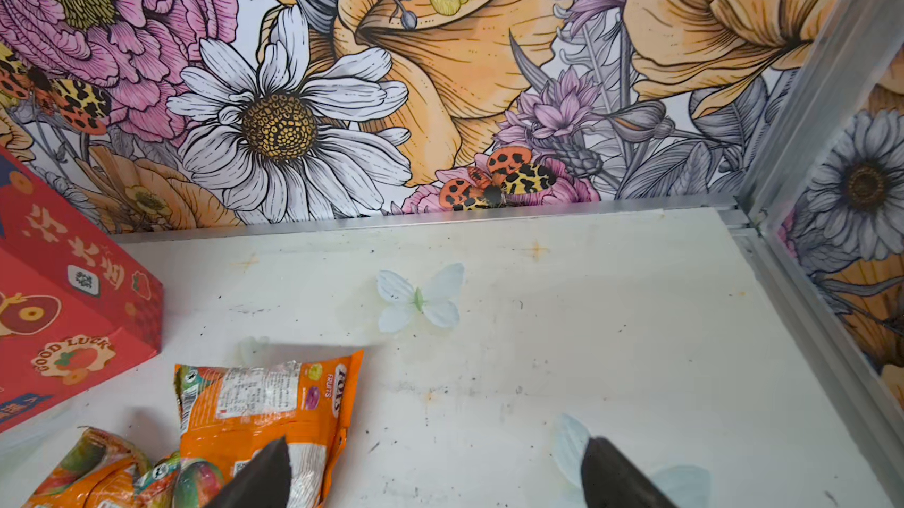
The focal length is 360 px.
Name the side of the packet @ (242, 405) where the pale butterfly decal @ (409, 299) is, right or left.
right
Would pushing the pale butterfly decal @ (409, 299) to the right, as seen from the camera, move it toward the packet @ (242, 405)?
no
